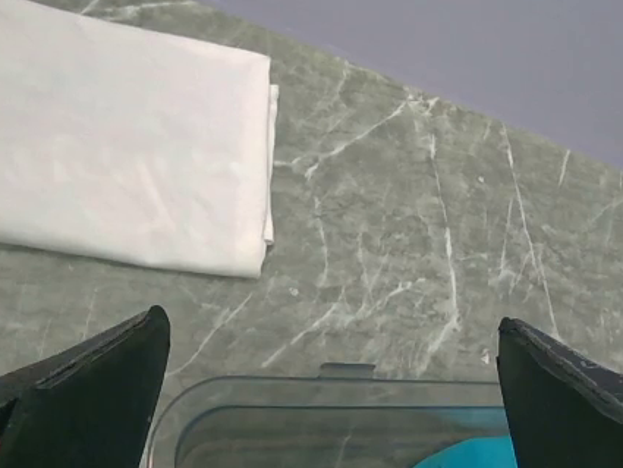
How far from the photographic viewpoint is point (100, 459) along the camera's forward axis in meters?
0.113

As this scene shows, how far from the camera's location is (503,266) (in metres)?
0.539

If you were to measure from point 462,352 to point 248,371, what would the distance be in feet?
0.609

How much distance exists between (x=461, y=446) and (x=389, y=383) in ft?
0.380

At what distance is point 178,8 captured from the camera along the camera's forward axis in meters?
0.555

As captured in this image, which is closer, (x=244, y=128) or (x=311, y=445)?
(x=311, y=445)

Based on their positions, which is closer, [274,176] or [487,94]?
[274,176]

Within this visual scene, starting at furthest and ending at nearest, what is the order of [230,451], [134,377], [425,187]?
1. [425,187]
2. [230,451]
3. [134,377]

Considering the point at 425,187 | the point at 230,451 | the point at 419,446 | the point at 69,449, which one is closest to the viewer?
the point at 69,449

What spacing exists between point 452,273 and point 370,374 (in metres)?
0.209

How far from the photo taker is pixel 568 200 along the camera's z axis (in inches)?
24.31

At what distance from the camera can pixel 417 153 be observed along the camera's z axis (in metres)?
0.570

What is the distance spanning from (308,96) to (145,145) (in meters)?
0.177

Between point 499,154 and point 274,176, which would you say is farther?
point 499,154

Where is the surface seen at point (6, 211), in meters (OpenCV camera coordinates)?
(-0.199, -0.014, 0.391)

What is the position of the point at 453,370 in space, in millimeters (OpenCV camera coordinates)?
(119, 114, 466)

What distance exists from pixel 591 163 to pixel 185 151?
479 mm

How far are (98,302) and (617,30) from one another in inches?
20.32

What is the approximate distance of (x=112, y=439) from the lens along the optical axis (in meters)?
0.118

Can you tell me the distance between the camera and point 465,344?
0.482 meters

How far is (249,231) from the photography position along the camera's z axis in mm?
442

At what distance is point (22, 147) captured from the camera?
41.6cm

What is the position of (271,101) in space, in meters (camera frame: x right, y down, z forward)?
(-0.035, -0.118, 0.527)
